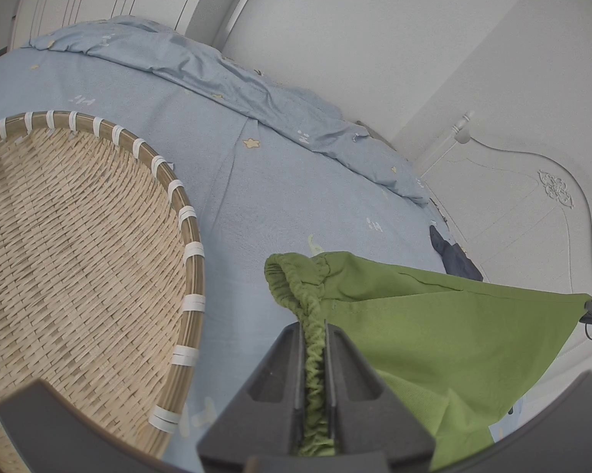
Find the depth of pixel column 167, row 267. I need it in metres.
0.130 metres.

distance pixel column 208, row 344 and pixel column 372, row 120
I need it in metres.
1.769 metres.

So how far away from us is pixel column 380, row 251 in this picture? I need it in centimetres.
36.5 centimetres.

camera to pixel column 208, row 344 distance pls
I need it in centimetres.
14.4 centimetres.

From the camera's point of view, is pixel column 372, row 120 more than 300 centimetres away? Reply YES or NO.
NO.

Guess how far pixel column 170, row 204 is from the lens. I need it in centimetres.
13.1 centimetres.

